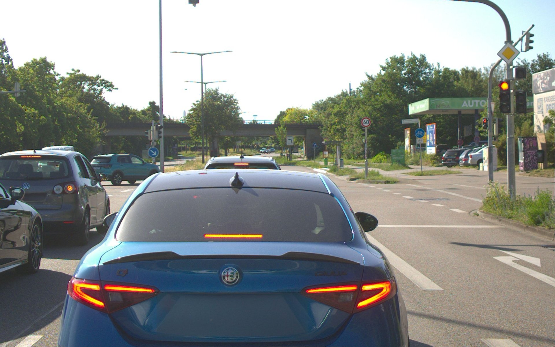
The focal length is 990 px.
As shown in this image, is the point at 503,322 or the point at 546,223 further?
the point at 546,223

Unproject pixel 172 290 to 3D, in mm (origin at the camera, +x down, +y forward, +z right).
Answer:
(549, 4551, -473)

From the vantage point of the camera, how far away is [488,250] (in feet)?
53.1

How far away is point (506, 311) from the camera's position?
389 inches

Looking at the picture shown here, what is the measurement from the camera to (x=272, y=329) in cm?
458

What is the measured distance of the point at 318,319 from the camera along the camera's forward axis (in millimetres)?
4596

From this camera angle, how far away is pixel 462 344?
803 centimetres

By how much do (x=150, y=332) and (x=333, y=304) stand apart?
864 mm

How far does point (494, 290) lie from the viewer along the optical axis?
1140 centimetres

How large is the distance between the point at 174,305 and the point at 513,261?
10.8 m

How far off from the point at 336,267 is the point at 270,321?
18.8 inches

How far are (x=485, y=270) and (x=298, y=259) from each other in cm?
917

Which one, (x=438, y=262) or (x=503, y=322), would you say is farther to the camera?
(x=438, y=262)

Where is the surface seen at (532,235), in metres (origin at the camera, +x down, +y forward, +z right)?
(1.26, 19.23, 5.00)

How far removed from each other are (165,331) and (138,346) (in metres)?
0.14

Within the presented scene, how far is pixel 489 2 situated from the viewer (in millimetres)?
24675

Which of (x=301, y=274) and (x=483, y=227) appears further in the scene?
(x=483, y=227)

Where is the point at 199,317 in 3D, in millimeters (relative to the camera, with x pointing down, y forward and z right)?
(685, 4643, -359)

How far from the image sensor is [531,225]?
20130mm

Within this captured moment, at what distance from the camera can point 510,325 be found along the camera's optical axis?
8.93 metres

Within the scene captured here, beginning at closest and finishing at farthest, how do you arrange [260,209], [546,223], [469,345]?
1. [260,209]
2. [469,345]
3. [546,223]

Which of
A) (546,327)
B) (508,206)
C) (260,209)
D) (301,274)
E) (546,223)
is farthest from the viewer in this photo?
(508,206)

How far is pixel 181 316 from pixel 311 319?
1.99ft
